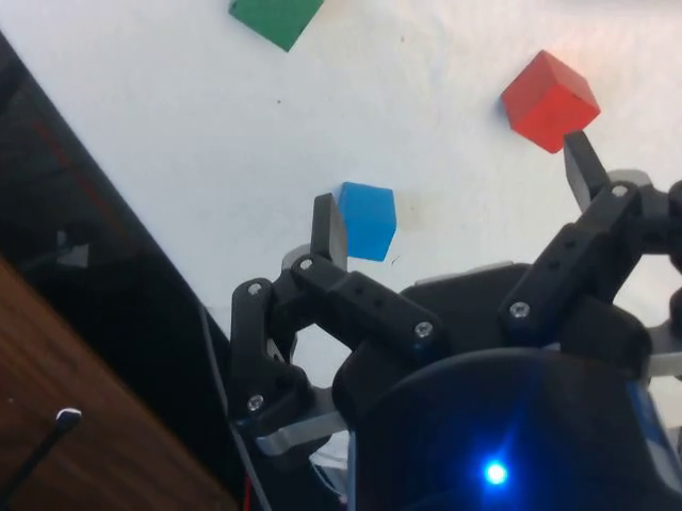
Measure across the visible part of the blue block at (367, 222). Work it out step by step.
Actual size ~ 6.9 cm
Edges: (367, 185), (367, 259)
Size in pixels = 259 - 185 = 74 px
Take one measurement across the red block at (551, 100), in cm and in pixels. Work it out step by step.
Actual size ~ 6.7 cm
Edges: (521, 134), (577, 73)
Size in pixels = sqrt((577 - 521)**2 + (134 - 73)**2) = 83 px
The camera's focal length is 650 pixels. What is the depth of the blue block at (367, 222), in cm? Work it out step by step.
Depth = focal length * actual size / size in pixels = 650 * 6.9 / 74 = 60.6 cm
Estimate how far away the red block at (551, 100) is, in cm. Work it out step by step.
Depth = focal length * actual size / size in pixels = 650 * 6.7 / 83 = 52.5 cm
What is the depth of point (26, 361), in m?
0.867
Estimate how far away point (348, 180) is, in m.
0.606
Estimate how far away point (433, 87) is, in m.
0.536
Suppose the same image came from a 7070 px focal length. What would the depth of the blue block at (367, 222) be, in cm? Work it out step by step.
Depth = focal length * actual size / size in pixels = 7070 * 6.9 / 74 = 659.2 cm
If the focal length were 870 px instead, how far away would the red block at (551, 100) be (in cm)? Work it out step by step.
Depth = focal length * actual size / size in pixels = 870 * 6.7 / 83 = 70.2 cm
